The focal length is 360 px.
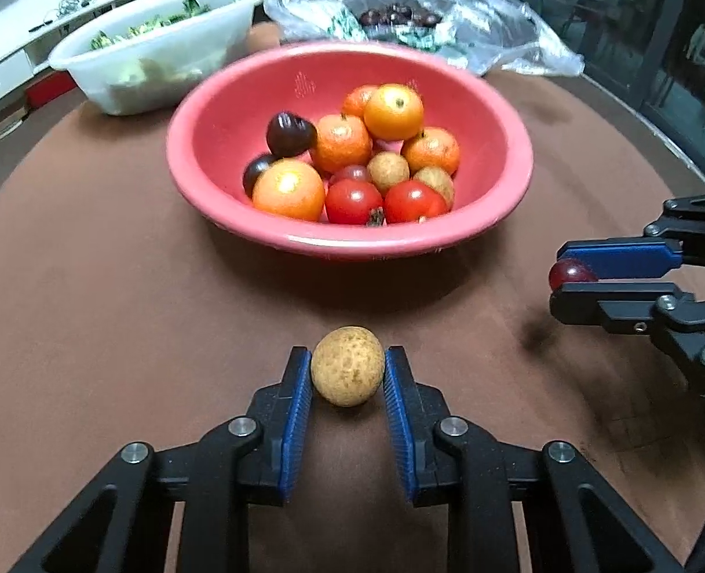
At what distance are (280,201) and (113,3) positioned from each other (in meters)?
1.842

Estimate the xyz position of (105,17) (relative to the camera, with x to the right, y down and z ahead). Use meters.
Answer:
(-0.294, -0.315, 0.253)

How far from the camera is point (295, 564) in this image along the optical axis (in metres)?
0.109

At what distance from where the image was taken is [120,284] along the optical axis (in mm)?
171

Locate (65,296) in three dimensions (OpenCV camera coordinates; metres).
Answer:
(-0.171, 0.009, 0.163)

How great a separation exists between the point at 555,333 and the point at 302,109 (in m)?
0.220

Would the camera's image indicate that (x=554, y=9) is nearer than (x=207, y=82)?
No

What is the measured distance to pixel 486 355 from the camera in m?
0.161

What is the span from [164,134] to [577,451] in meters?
0.317

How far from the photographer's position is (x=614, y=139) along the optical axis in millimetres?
290

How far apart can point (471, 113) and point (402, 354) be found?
164 mm

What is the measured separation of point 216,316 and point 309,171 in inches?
3.37

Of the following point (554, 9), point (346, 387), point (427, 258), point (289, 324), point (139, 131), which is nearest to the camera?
point (346, 387)

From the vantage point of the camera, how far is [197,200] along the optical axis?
13.0 centimetres

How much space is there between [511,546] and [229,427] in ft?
0.219

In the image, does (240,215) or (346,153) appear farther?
(346,153)

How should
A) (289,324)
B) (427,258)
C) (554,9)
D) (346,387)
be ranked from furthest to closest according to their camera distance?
(554,9) → (427,258) → (289,324) → (346,387)

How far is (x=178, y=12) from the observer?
0.986ft

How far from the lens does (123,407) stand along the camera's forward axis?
0.449 feet

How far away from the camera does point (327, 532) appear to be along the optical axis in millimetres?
118

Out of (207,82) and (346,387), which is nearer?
(346,387)

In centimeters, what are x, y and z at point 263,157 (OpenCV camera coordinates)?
(-5.1, -7.3, 19.0)

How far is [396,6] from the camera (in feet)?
1.089
